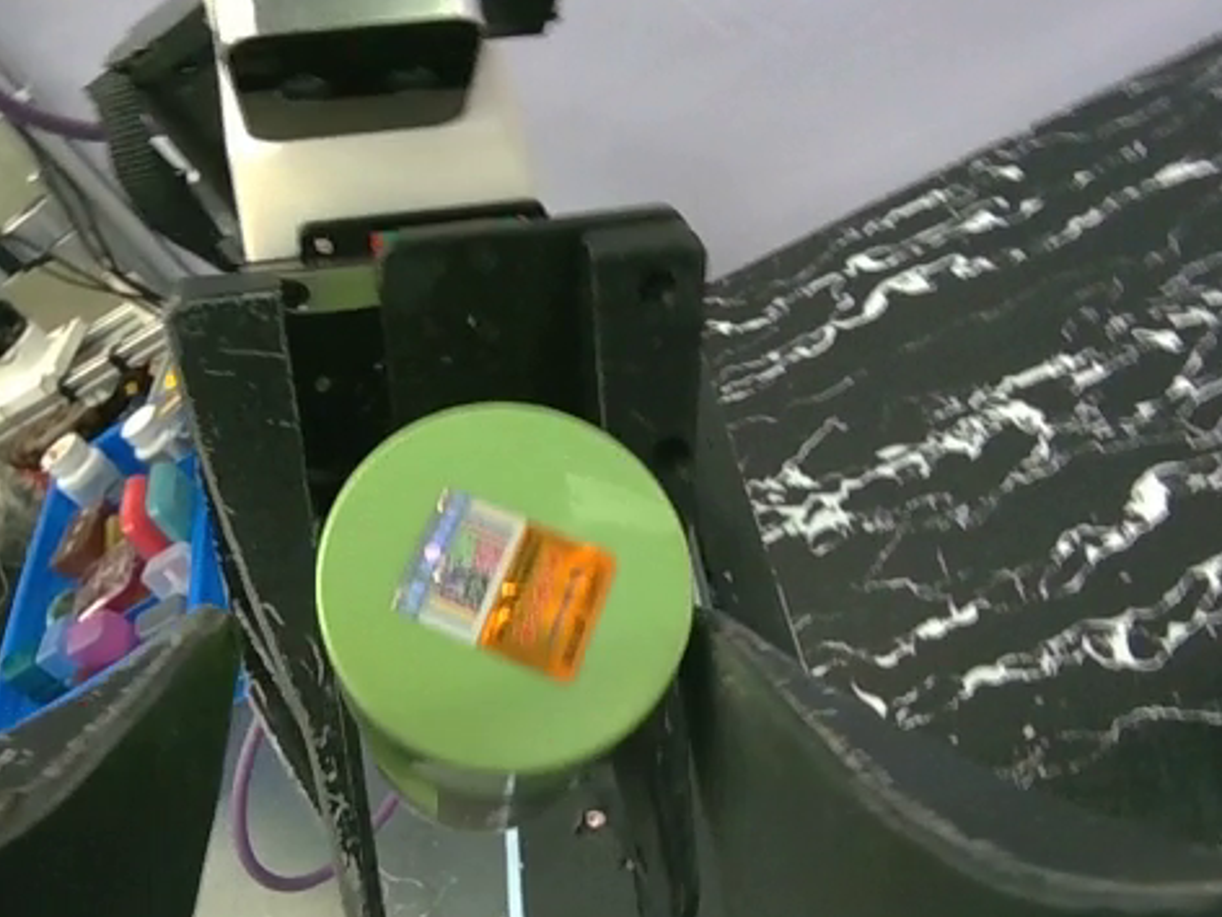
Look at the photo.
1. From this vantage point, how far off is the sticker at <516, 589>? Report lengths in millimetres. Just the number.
127
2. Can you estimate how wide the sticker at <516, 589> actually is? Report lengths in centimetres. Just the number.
1.7
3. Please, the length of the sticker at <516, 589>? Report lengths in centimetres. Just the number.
2.4
